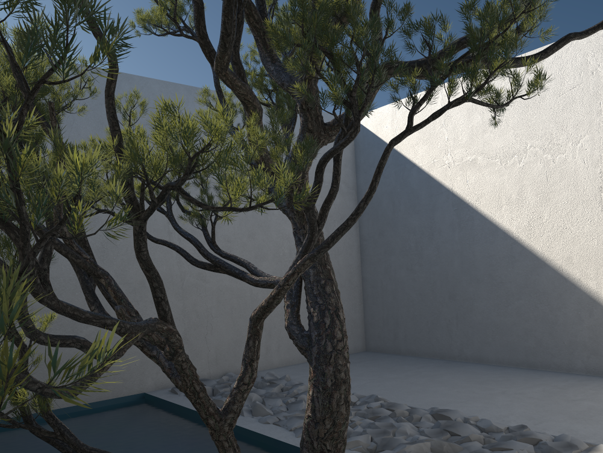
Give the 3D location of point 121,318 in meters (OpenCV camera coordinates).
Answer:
(-0.48, 0.25, 1.42)

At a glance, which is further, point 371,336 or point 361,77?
point 371,336

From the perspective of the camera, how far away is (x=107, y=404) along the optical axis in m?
4.28

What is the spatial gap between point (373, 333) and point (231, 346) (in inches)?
71.8

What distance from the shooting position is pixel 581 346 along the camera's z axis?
4.29 meters

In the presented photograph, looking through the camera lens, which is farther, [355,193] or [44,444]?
[355,193]

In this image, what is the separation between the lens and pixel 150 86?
15.9ft

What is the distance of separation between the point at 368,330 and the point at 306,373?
1.41 metres

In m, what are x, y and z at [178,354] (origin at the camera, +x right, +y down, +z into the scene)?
(-0.33, 0.34, 1.39)

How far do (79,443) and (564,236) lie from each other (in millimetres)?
4098

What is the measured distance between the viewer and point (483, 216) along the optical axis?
503 centimetres

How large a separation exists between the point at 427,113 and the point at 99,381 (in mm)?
4022

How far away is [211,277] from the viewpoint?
5008mm

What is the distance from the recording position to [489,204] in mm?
4984

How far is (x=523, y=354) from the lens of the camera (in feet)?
15.3

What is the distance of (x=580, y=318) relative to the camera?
4308 mm

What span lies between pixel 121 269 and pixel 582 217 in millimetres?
3820

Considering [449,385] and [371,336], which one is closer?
[449,385]

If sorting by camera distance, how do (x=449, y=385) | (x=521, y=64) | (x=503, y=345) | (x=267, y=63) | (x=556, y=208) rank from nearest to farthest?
(x=521, y=64) → (x=267, y=63) → (x=449, y=385) → (x=556, y=208) → (x=503, y=345)

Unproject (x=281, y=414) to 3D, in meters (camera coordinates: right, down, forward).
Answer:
(-0.13, 1.24, 3.44)

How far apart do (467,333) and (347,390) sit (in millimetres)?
3568

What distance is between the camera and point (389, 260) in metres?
5.92

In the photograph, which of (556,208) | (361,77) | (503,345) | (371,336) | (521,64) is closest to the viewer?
(361,77)
